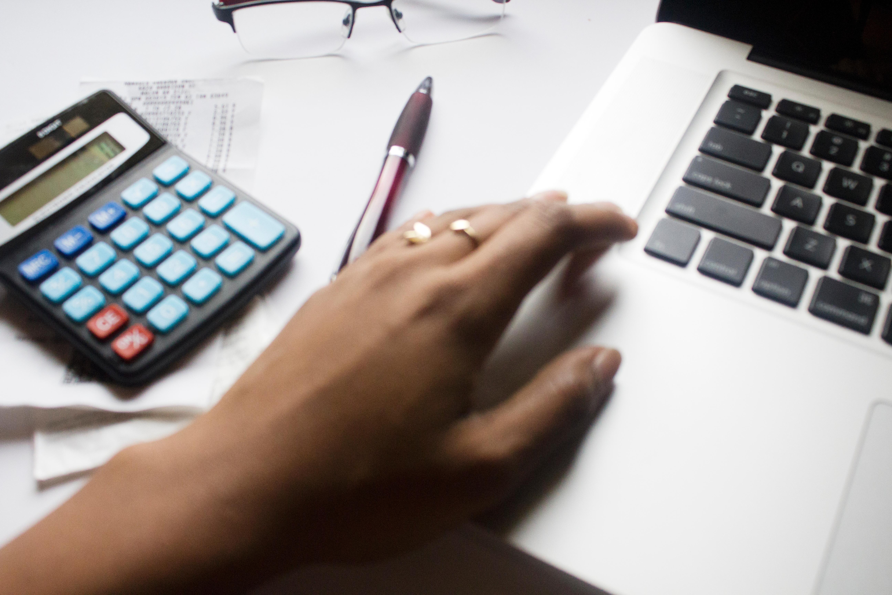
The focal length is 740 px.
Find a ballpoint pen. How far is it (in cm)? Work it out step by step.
Pixel: (392, 171)
Edge pixels: (332, 278), (432, 78)
Apparent size = √((432 − 332)² + (278 − 78)²) = 224 px
Real size ≈ 9.4 cm
Depth = focal length × real size ÷ apparent size = 740 × 9.4 ÷ 224 = 31.1 cm
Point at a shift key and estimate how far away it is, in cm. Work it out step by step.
Pixel: (725, 217)
Edge pixels: (672, 198), (779, 235)
Apparent size = √((779 − 672)² + (235 − 198)²) = 113 px
Real size ≈ 4.1 cm
Depth = focal length × real size ÷ apparent size = 740 × 4.1 ÷ 113 = 26.8 cm
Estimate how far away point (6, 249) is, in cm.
27.1
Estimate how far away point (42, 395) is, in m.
0.258
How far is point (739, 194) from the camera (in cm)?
27.0
